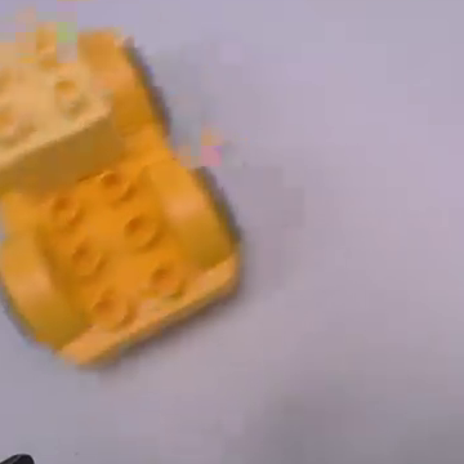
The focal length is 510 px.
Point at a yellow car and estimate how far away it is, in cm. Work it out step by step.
Pixel: (121, 244)
Edge pixels: (5, 43), (157, 330)
Span in pixels = sqrt((157 - 5)^2 + (330 - 43)^2) = 325 px
True span: about 8.4 cm
Distance from the camera = focal length * true span / span in pixels = 510 * 8.4 / 325 = 13.2 cm
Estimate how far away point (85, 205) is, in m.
0.136
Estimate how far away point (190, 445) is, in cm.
14.0
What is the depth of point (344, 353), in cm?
14.7
